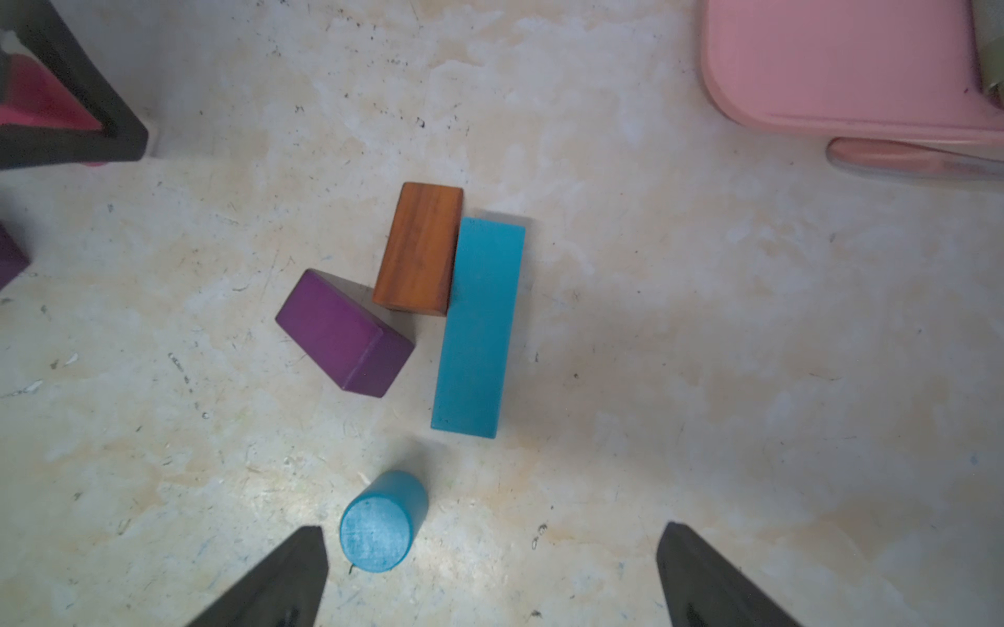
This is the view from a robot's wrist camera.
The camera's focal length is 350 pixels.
What does the purple wedge measure across?
1. 3.1 cm 2. 6.6 cm 3. 1.4 cm
Answer: 1
how wide would u say the brown block is
1. 3.1 cm 2. 5.7 cm
Answer: 1
What is the longest measurement of the purple wedge?
1. 6.1 cm 2. 3.3 cm
Answer: 1
Can u tell how long the brown block is
1. 19.1 cm 2. 6.0 cm 3. 10.7 cm 4. 3.4 cm
Answer: 2
What's the distance from my viewpoint to the blue cylinder?
1. 13.7 cm 2. 60.5 cm 3. 6.5 cm 4. 28.8 cm
Answer: 1
distance camera the teal bar
1. 28.2 cm 2. 15.6 cm 3. 91.3 cm 4. 50.7 cm
Answer: 2
